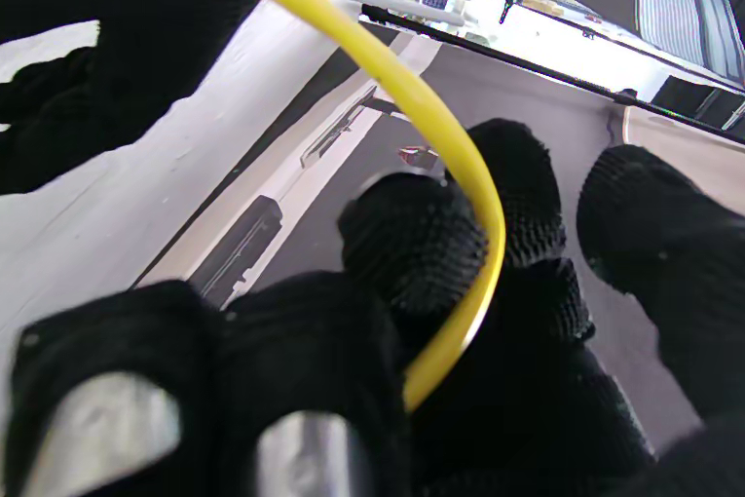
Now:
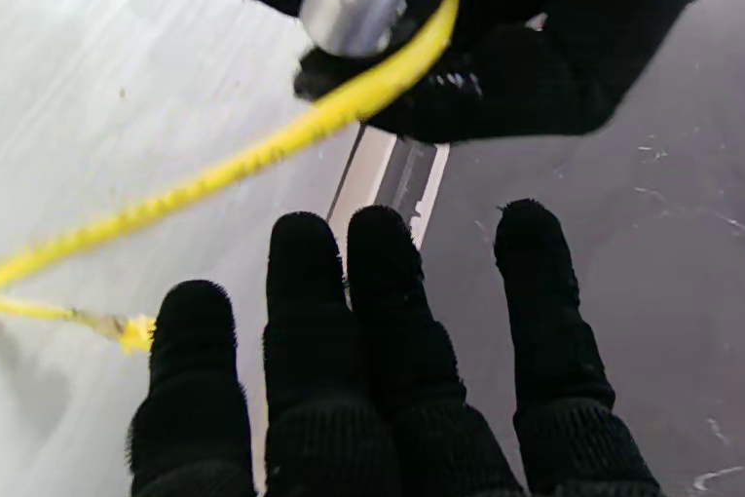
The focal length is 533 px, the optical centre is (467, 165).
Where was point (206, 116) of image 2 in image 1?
hidden
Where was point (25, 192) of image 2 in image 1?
out of view
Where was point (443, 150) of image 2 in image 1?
[286, 229]
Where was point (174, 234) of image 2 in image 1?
out of view
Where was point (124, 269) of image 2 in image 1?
out of view
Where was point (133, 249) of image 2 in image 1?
out of view
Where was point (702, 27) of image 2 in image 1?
hidden
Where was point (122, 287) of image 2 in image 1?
out of view
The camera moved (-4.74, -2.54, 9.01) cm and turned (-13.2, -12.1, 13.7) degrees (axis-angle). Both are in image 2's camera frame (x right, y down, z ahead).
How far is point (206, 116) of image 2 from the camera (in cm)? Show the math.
In image 1: hidden, so can't triangulate
Estimated depth ≈ 29.2 cm
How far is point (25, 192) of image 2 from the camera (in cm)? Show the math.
In image 1: out of view, so can't triangulate
Estimated depth ≈ 18.7 cm
